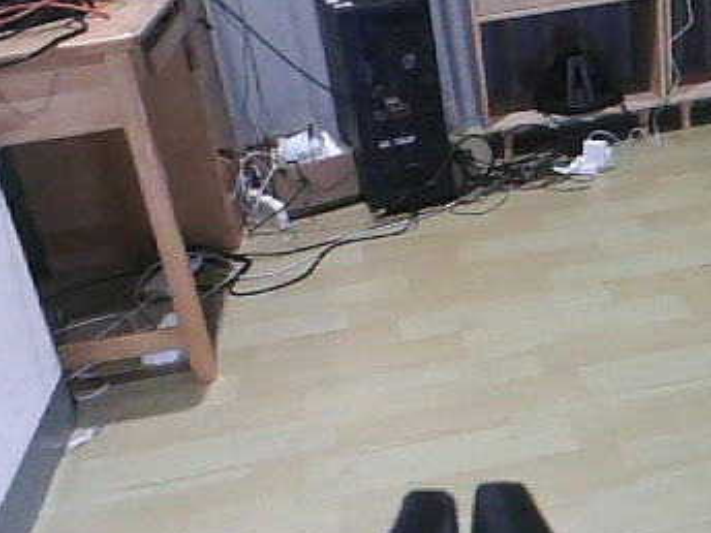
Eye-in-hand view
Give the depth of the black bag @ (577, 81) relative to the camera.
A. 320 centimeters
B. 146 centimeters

A

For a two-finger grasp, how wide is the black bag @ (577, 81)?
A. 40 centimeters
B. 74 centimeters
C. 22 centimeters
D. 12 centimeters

C

